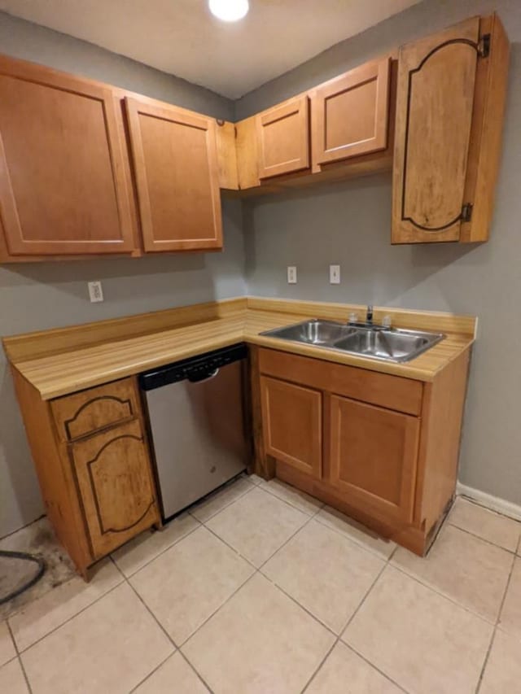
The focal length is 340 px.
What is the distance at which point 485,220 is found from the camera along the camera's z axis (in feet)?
4.76

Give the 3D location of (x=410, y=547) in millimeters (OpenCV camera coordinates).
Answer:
(687, 919, 1575)

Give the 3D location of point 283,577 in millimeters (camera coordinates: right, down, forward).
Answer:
(100, 991, 1482)

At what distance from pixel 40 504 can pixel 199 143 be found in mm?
2122

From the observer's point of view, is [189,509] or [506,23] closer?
[506,23]

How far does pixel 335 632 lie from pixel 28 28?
278cm

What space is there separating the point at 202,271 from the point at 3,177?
1.21 metres

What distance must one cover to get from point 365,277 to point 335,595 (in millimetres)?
1572

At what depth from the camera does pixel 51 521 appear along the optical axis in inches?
70.8

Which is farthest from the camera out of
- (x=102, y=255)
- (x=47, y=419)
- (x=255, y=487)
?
(x=255, y=487)

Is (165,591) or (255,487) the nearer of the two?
(165,591)

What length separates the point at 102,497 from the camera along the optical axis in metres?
1.48

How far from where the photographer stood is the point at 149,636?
128cm

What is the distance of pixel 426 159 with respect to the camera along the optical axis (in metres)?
1.38

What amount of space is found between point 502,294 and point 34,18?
2390mm

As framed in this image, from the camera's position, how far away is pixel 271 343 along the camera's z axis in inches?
70.3

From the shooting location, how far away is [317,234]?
7.16 ft

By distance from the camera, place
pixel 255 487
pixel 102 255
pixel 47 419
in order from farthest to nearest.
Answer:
pixel 255 487, pixel 102 255, pixel 47 419

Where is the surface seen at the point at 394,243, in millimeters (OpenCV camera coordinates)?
(594, -458, 1527)

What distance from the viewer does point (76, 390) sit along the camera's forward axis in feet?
4.35

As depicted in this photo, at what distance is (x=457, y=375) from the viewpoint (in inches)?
62.0

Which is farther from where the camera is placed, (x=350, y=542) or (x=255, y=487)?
(x=255, y=487)

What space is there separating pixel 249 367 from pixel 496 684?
152cm
